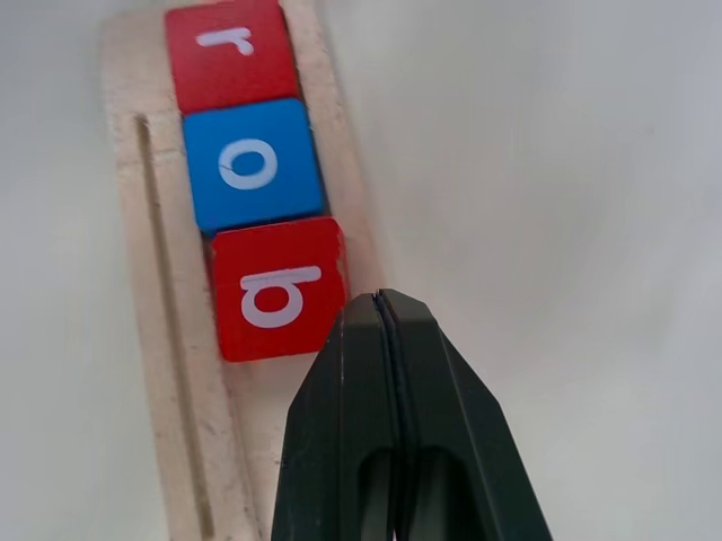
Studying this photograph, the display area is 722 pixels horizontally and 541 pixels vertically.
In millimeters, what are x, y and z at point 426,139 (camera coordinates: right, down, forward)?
(20, -36, 123)

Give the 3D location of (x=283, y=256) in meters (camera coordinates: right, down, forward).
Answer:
(-0.016, -0.003, 0.103)

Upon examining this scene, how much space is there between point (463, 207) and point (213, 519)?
9.8 cm

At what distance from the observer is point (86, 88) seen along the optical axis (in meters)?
0.126

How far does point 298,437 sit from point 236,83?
0.094 m

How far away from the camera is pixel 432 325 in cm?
7.8

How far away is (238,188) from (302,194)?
0.016 m

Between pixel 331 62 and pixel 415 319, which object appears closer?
pixel 415 319

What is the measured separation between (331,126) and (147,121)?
0.162 ft

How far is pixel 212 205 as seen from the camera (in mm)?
109

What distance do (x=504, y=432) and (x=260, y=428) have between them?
2.52 inches

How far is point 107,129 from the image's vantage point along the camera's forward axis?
0.401 feet

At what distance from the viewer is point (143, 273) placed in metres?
0.111

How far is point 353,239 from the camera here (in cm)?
11.4

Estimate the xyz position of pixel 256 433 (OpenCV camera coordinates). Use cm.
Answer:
(-2.3, 3.9, 10.6)

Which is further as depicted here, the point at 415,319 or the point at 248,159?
the point at 248,159

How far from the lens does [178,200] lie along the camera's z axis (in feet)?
0.375

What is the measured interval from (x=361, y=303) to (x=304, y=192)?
3.3 cm

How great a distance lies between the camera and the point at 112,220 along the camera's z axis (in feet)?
0.391

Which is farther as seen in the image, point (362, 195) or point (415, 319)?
point (362, 195)

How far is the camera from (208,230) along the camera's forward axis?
109 millimetres
